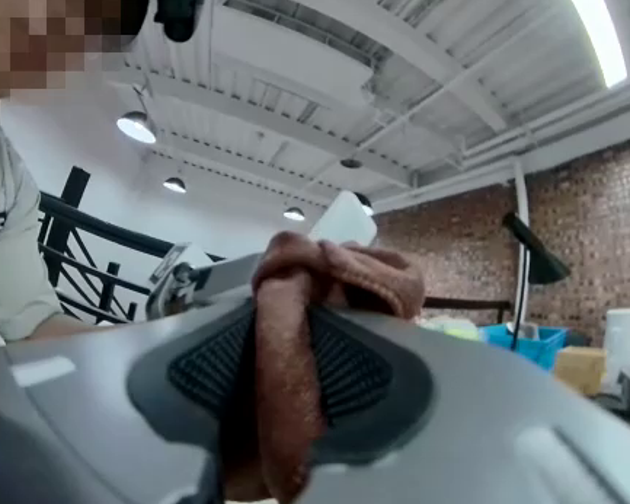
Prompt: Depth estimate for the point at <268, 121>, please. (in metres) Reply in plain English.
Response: Measured from the camera, the point at <268, 121> is 2.620 m away.

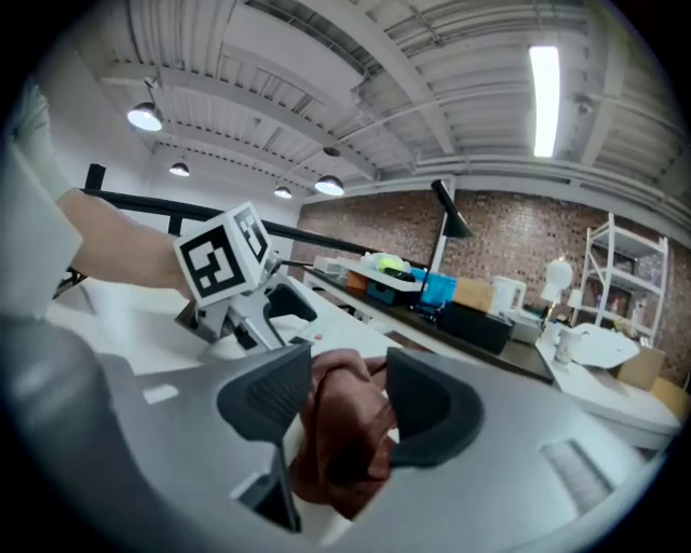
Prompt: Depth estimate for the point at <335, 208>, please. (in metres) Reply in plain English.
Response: Measured from the camera, the point at <335, 208> is 4.654 m away.

